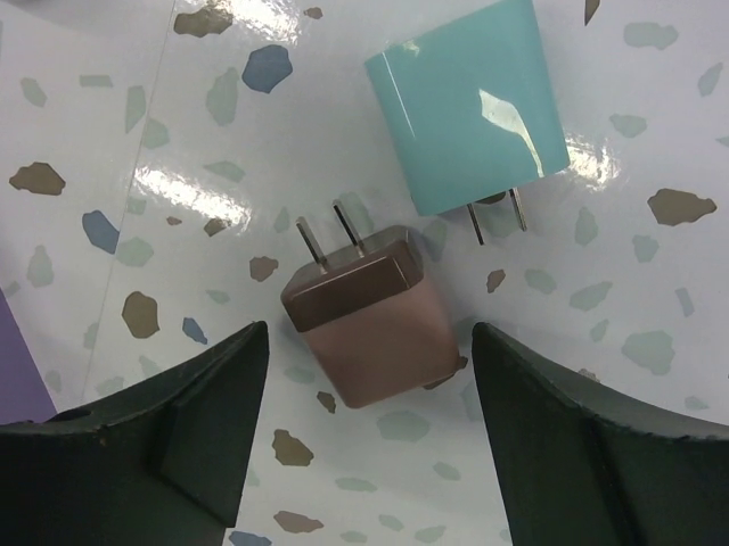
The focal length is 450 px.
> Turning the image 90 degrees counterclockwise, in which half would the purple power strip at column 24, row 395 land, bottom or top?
Bottom
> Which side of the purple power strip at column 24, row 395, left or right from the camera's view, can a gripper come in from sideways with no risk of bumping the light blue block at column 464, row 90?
Left
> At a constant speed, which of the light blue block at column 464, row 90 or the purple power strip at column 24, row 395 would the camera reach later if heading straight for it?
The purple power strip
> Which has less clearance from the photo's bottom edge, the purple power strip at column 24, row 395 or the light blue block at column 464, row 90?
The purple power strip
